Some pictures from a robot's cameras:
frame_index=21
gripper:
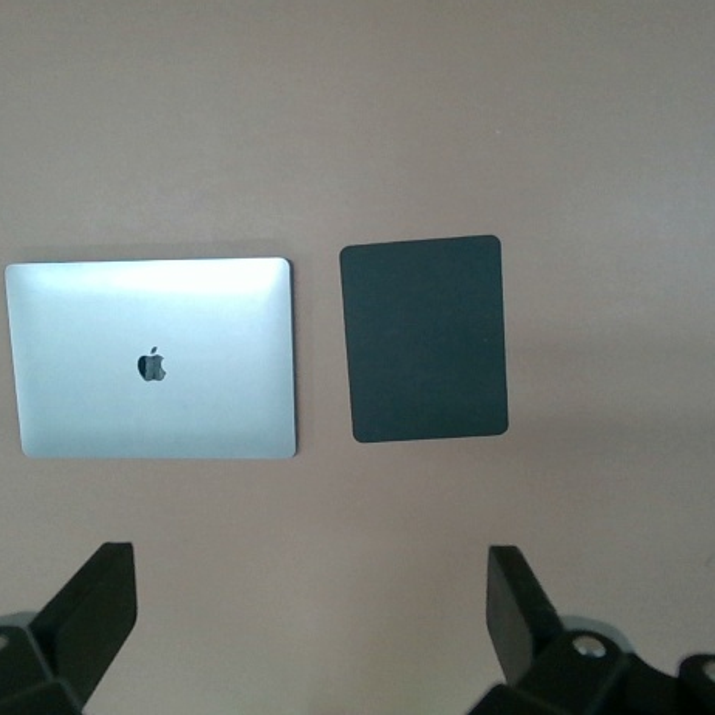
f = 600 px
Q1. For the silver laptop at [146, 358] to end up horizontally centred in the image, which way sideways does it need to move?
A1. right

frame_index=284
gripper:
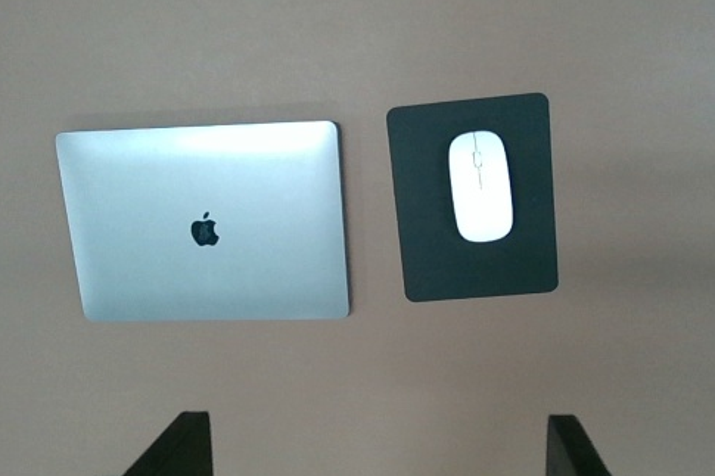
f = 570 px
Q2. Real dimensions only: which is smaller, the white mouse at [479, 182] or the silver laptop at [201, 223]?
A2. the white mouse

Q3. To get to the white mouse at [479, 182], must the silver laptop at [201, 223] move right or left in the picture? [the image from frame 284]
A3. right

